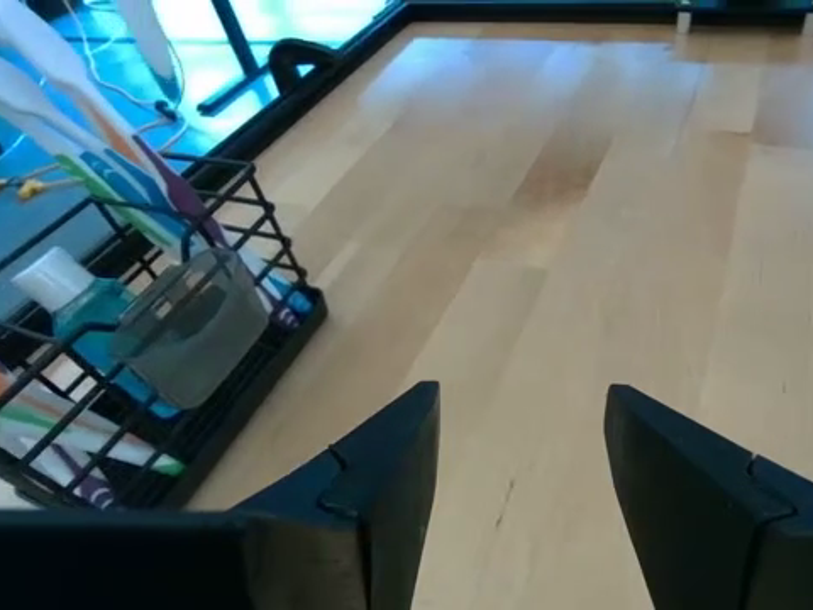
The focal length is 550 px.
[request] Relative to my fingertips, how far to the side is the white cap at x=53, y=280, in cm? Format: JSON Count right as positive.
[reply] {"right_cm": -19.1}
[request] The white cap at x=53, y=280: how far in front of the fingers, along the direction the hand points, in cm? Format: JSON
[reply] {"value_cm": 12.7}
